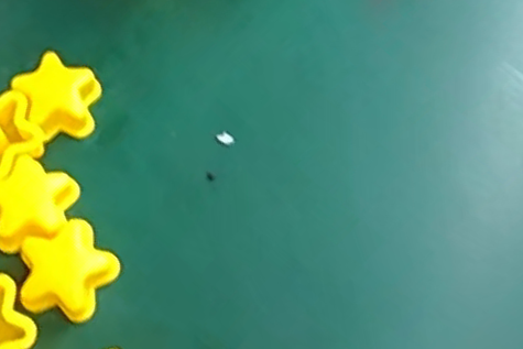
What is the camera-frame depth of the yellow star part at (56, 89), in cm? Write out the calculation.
Edge pixels: (39, 61), (93, 131)
Physical size parallel to the image plane ≈ 2.7 cm
Apparent size = √((93 − 39)² + (131 − 61)²) = 88 px
Focal length ≈ 700 px
Depth = focal length × physical size ÷ apparent size = 700 × 2.7 ÷ 88 = 21.5 cm
